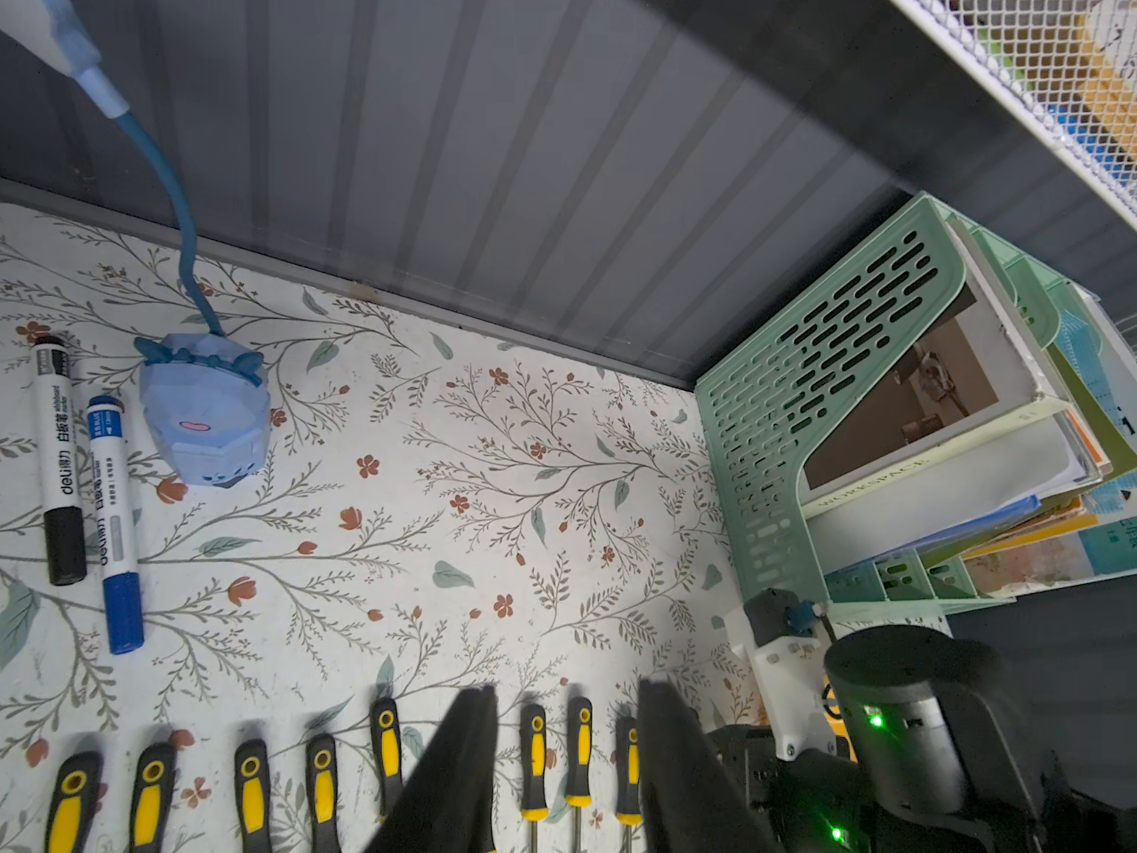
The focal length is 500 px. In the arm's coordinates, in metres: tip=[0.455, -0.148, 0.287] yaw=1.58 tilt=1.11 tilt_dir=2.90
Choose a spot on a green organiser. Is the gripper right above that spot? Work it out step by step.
Green organiser: at (778, 394)
Where the gripper would land: (358, 754)
Offset right in the picture ≈ 0.311 m
Offset up in the picture ≈ 0.275 m
Picture right, in the arm's axes = (cos(yaw), sin(yaw)) = (cos(1.58), sin(1.58)) = (-0.009, 1.000)
Picture up, in the arm's axes = (-sin(yaw), cos(yaw)) = (-1.000, -0.009)
Move = offset right × picture right + offset up × picture up = 0.311 × (-0.009, 1.000) + 0.275 × (-1.000, -0.009) = (-0.278, 0.309) m
New position = tip + move = (0.455, -0.148) + (-0.278, 0.309) = (0.177, 0.161) m
Length of the move = √((-0.278)² + 0.309²) = 0.416 m
Lined up (within 0.02 m)? 0.416 ≥ 0.02, so no
